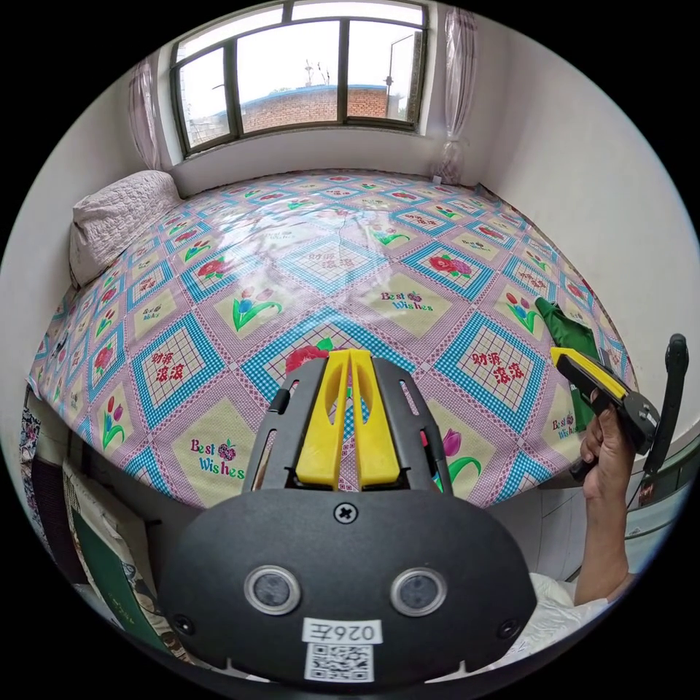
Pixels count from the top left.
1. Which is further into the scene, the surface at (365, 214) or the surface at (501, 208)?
The surface at (501, 208)
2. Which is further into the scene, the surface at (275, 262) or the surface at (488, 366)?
The surface at (275, 262)
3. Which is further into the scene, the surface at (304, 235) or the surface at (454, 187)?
The surface at (454, 187)
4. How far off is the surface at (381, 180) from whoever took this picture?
48.7 inches
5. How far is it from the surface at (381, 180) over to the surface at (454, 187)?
29.0 inches
